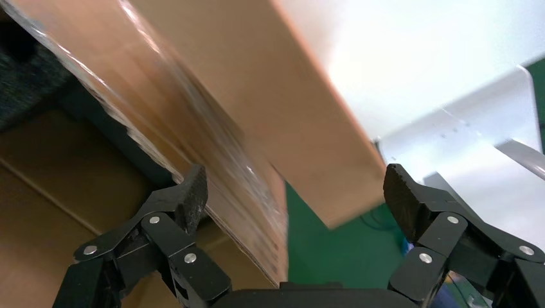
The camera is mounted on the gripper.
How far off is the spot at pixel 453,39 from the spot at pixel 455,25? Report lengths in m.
0.017 metres

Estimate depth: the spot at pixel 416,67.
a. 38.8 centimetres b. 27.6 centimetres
a

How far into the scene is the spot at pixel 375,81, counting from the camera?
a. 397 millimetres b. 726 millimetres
a

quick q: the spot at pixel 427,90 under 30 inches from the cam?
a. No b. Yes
b

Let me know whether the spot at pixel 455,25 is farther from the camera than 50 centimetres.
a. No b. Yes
a

